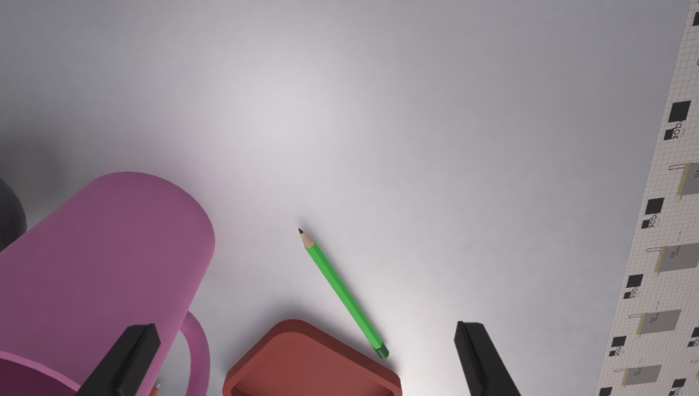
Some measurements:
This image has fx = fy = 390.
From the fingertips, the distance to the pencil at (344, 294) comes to 0.118 metres.
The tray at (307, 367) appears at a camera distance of 0.266 metres.
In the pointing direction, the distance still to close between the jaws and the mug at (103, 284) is 0.024 metres.
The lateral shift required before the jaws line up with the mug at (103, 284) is 0.073 metres to the left.
